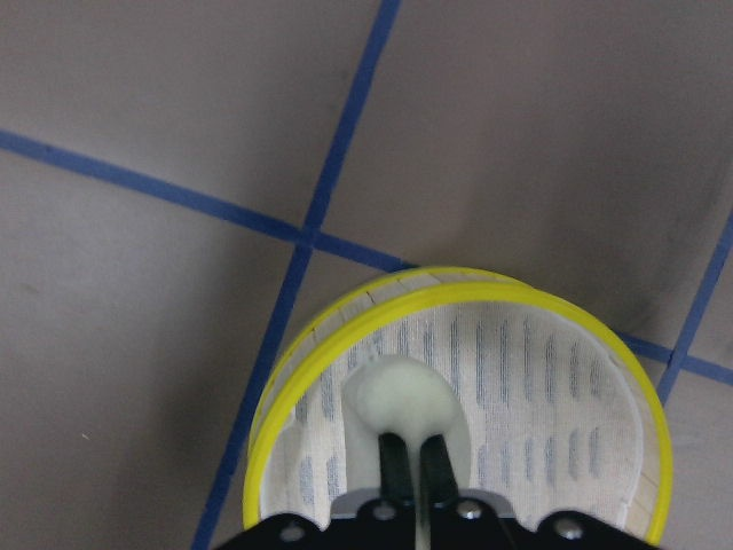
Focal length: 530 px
What depth would a depth sensor at the camera report for the spot at pixel column 231, row 377? No need to be exact.
=> 303 millimeters
What depth would a depth sensor at the camera report for the spot at pixel column 278, row 279? No need to be exact.
=> 298 millimeters
What depth would a depth sensor at the camera report for the spot at pixel column 397, row 175? No need to be exact.
=> 297 millimeters
